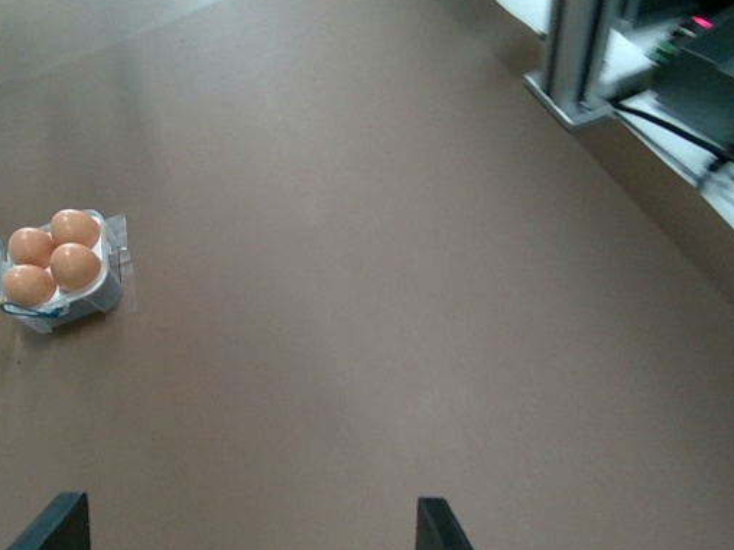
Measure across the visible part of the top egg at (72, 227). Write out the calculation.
Real size ≈ 4.2 cm
Endpoints: (50, 226), (99, 230)
Size in the image = √((99 - 50)² + (230 - 226)²) = 49 px
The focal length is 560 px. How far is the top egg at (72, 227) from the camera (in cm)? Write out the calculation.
Distance = focal length × real size / size in the image = 560 × 4.2 / 49 = 48.0 cm
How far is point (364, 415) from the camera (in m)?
0.389
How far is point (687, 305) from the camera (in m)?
0.374
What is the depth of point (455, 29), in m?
0.601
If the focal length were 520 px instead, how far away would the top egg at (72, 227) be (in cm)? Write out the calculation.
Distance = focal length × real size / size in the image = 520 × 4.2 / 49 = 44.6 cm
